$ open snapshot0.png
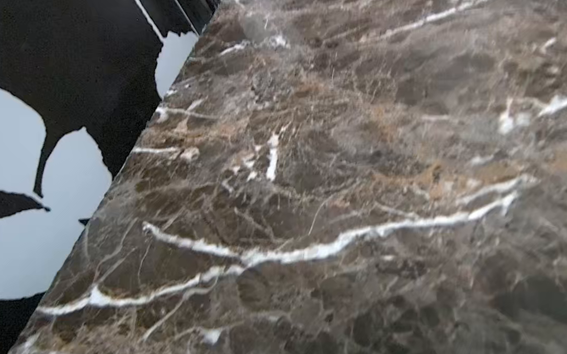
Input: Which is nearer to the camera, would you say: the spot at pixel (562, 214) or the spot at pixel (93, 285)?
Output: The spot at pixel (562, 214)
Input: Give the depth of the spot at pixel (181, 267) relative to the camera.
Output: 222 millimetres
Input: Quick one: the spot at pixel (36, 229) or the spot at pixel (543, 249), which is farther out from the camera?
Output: The spot at pixel (36, 229)
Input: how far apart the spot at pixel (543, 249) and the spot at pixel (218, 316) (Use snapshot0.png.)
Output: 160 millimetres
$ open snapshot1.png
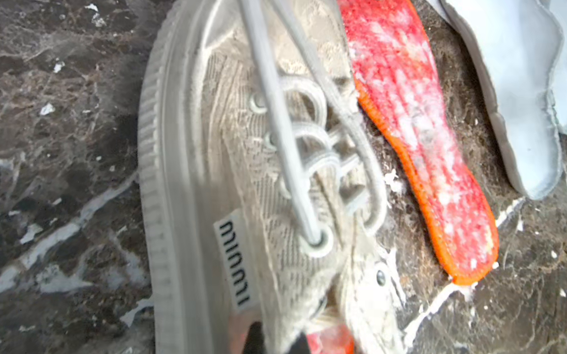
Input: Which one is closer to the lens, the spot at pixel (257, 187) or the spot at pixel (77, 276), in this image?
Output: The spot at pixel (257, 187)
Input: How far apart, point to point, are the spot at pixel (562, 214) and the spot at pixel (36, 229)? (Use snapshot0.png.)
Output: 358 millimetres
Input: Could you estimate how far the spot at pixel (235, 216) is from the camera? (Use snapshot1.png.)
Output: 93 millimetres
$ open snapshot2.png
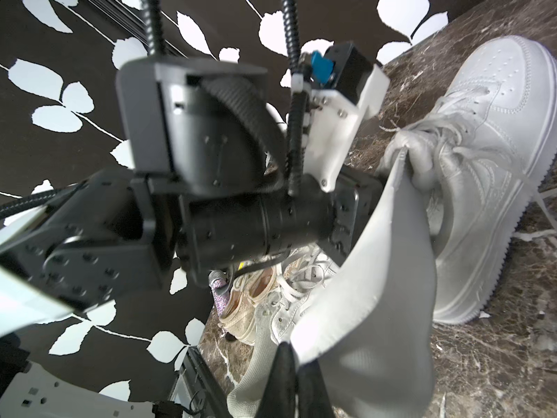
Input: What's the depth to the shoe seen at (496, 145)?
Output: 187 millimetres
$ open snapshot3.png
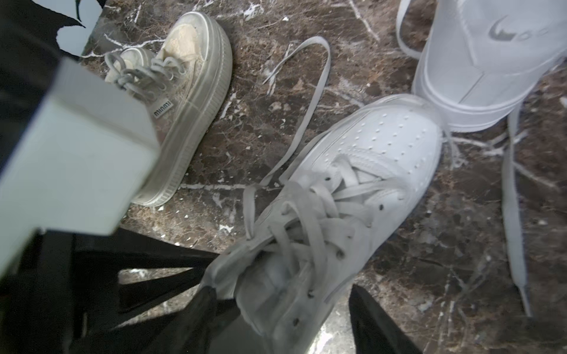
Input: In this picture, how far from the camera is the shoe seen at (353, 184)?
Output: 133 millimetres
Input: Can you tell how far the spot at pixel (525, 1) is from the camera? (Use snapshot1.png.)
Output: 268 millimetres
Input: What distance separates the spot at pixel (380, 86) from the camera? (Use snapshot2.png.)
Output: 162 millimetres
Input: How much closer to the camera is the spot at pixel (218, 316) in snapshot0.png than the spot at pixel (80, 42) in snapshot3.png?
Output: 263 millimetres
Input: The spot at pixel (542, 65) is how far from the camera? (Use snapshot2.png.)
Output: 193 millimetres
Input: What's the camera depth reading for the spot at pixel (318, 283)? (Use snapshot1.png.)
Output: 80 millimetres
